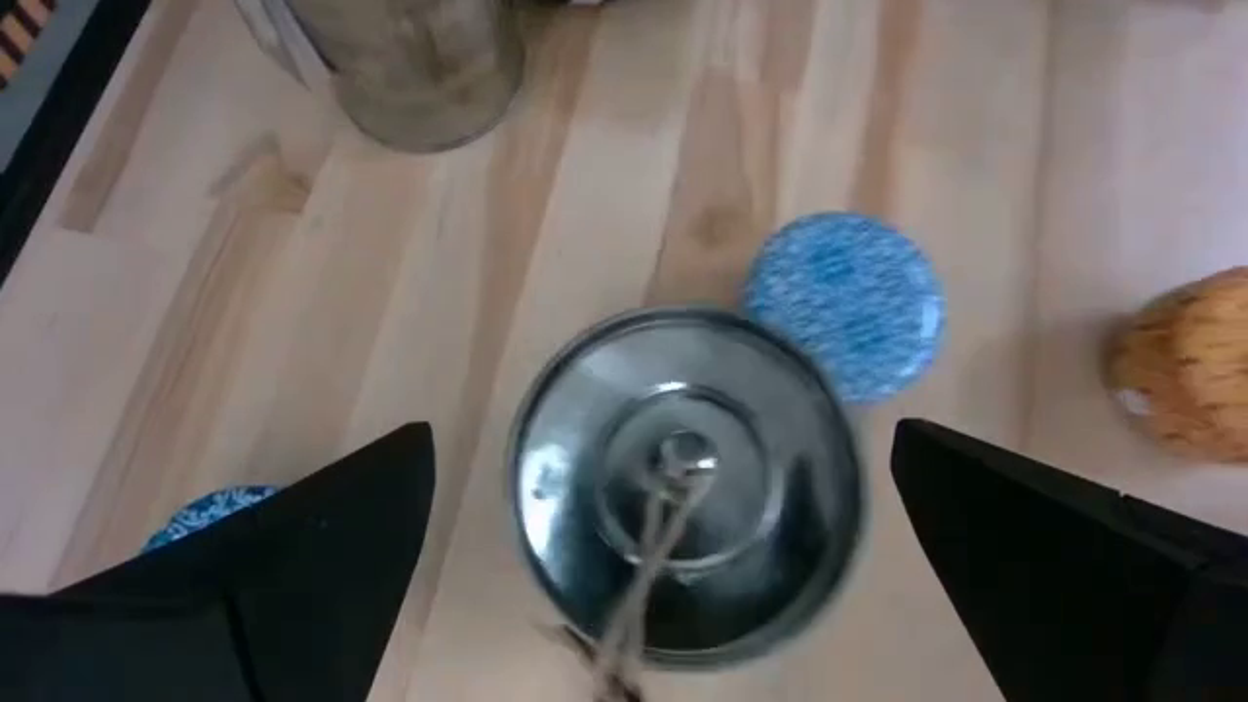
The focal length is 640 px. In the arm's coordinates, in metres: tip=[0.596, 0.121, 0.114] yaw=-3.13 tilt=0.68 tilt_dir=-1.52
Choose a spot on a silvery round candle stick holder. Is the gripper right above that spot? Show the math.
Silvery round candle stick holder: pixel (687, 511)
Going straight down, the gripper lands at: (676, 474)
Error right in the picture ≈ 0.002 m
Error up in the picture ≈ -0.008 m
Picture right, in the arm's axes = (cos(yaw), sin(yaw)) = (cos(-3.13), sin(-3.13)) = (-1.000, -0.012)
Picture up, in the arm's axes = (-sin(yaw), cos(yaw)) = (0.012, -1.000)
Move = error right × picture right + error up × picture up = 0.002 × (-1.000, -0.012) + (-0.008) × (0.012, -1.000) = (-0.002, 0.008) m
New position = tip + move = (0.596, 0.121) + (-0.002, 0.008) = (0.594, 0.129) m
Distance to move = √((-0.002)² + 0.008²) = 0.008 m
Lined up (within 0.02 m)? 0.008 < 0.02, so yes
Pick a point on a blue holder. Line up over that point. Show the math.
Blue holder: pixel (841, 293)
Going straight down, the gripper lands at: (676, 474)
Error right in the picture ≈ 0.054 m
Error up in the picture ≈ 0.058 m
Picture right, in the arm's axes = (cos(yaw), sin(yaw)) = (cos(-3.13), sin(-3.13)) = (-1.000, -0.012)
Picture up, in the arm's axes = (-sin(yaw), cos(yaw)) = (0.012, -1.000)
Move = error right × picture right + error up × picture up = 0.054 × (-1.000, -0.012) + 0.058 × (0.012, -1.000) = (-0.053, -0.059) m
New position = tip + move = (0.596, 0.121) + (-0.053, -0.059) = (0.543, 0.062) m
Distance to move = √((-0.053)² + (-0.059)²) = 0.079 m
Lined up before the move (within 0.02 m)? 0.079 ≥ 0.02, so no
